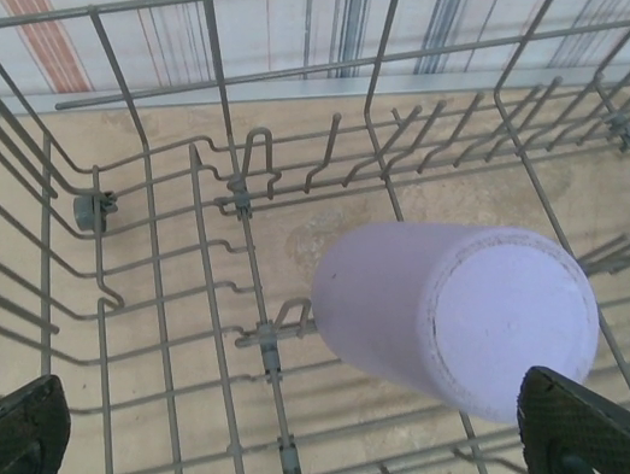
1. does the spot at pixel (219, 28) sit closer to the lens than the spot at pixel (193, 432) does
no
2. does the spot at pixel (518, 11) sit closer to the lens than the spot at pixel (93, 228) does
no
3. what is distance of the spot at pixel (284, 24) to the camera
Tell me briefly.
Somewhere near 40.8 cm.
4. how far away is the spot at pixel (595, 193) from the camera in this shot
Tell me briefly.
It's roughly 40.3 cm from the lens.
